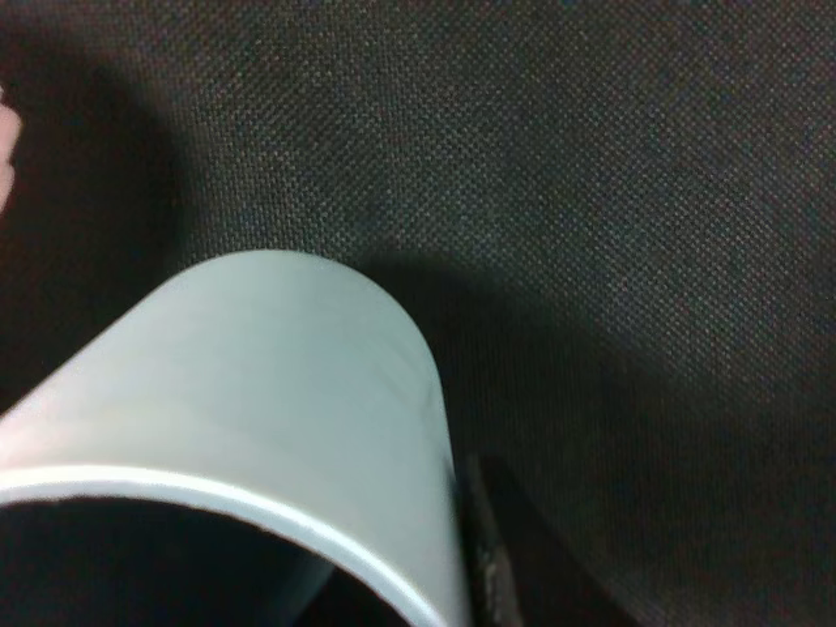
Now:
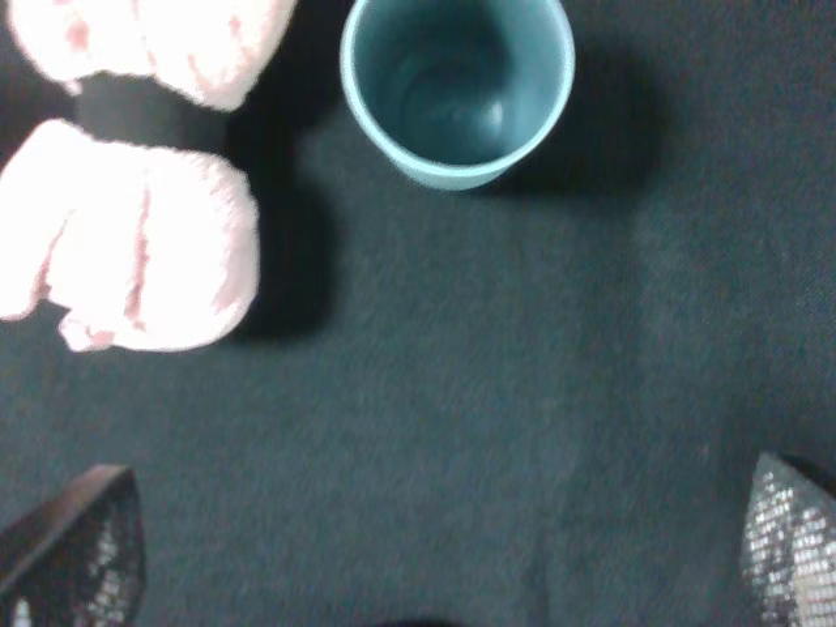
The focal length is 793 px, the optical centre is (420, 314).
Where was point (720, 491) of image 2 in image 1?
out of view
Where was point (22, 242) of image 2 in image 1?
out of view
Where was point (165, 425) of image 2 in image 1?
out of view
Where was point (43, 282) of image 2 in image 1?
out of view
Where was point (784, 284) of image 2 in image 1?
out of view
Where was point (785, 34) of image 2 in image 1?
out of view
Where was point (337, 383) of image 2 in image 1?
out of view
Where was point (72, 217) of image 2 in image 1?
out of view
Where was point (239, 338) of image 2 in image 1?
out of view
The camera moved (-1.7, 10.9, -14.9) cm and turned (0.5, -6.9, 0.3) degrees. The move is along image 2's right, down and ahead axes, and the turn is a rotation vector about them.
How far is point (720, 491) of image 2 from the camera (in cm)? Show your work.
Same point in image 1: out of view, so can't triangulate
Depth by eye ≈ 37.2 cm
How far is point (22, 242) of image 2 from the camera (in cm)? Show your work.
Same point in image 1: out of view, so can't triangulate
Depth by eye ≈ 30.1 cm
